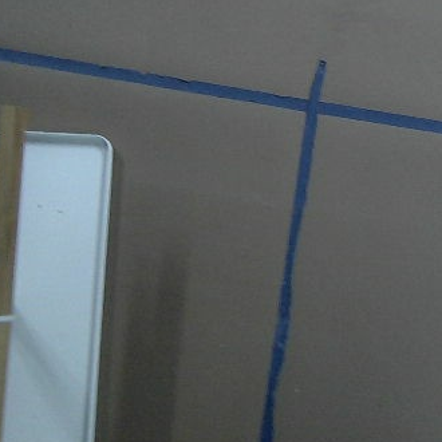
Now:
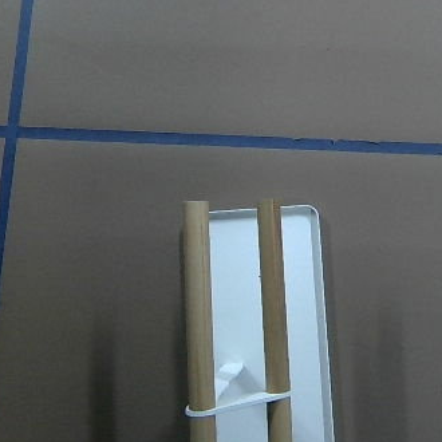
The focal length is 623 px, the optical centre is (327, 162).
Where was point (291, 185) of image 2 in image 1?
[89, 115]
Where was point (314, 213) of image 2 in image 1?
[106, 145]
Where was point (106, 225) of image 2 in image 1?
out of view
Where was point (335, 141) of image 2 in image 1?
[143, 74]
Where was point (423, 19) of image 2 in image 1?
out of view
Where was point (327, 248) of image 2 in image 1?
[118, 185]
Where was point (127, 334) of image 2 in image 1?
out of view
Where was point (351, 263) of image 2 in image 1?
[141, 203]
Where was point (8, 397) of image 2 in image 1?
out of view
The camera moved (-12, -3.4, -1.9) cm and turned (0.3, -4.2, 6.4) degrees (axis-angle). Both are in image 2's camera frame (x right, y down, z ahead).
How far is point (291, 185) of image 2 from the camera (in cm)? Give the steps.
Match in image 1: (89, 115)
Lens distortion: small
Corrected for the turn = (89, 115) rotated by (-0.3, 4.2, -6.4) degrees = (137, 143)
Parallax in x = 137 - 291 = -154 px
Pixels from centre = 137 - 327 = -190 px
Depth = (focal length * move right - pixels from centre * move ahead) / parallax = (623 * (-12) - (-190) * (-1.9)) / (-154) = (-7476 - 361) / (-154) = -7837 / (-154) = 50.9 cm
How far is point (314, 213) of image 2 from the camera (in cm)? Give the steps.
Match in image 1: (106, 145)
Lens distortion: small
Corrected for the turn = (106, 145) rotated by (-0.3, 4.2, -6.4) degrees = (156, 170)
Parallax in x = 156 - 314 = -158 px
Pixels from centre = 156 - 327 = -171 px
Depth = (focal length * move right - pixels from centre * move ahead) / parallax = (623 * (-12) - (-171) * (-1.9)) / (-158) = (-7476 - 324.9) / (-158) = -7800.9 / (-158) = 49.4 cm
